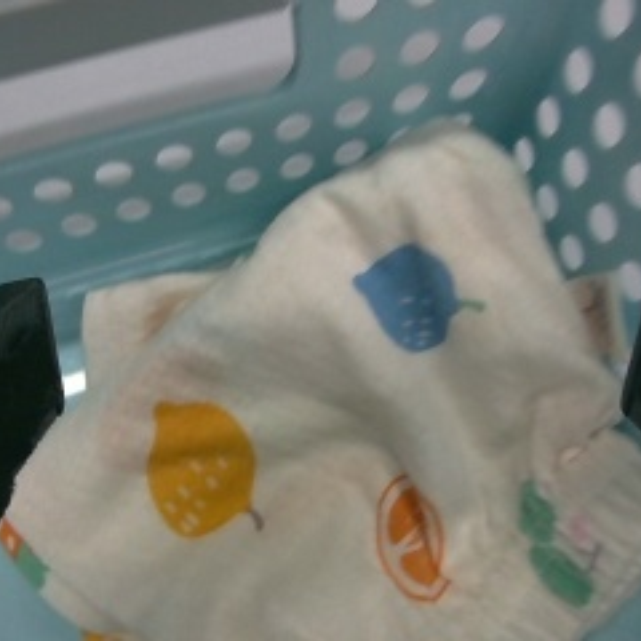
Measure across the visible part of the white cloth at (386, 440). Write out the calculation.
True span ≈ 15.1 cm
Opposite edges: (54, 607), (620, 324)
Span in pixels = sqrt((620 - 54)^2 + (607 - 324)^2) = 633 px
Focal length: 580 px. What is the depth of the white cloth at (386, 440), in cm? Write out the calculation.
Depth = focal length * true span / span in pixels = 580 * 15.1 / 633 = 13.8 cm
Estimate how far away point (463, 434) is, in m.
0.140
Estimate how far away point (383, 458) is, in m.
0.142
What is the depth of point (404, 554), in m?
0.135
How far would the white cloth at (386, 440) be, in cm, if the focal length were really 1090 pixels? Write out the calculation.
Depth = focal length * true span / span in pixels = 1090 * 15.1 / 633 = 26.0 cm
